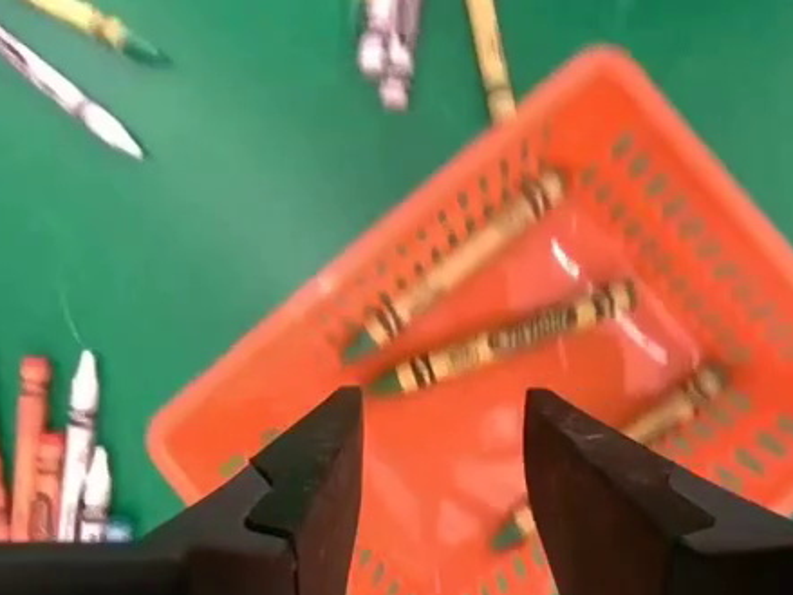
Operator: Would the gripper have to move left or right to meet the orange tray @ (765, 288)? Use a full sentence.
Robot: Relative to the end effector, the orange tray @ (765, 288) falls on the right.
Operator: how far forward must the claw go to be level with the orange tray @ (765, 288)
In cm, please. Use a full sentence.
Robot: Measured along the approach axis, the fingertips are short of the orange tray @ (765, 288) by 4.0 cm.
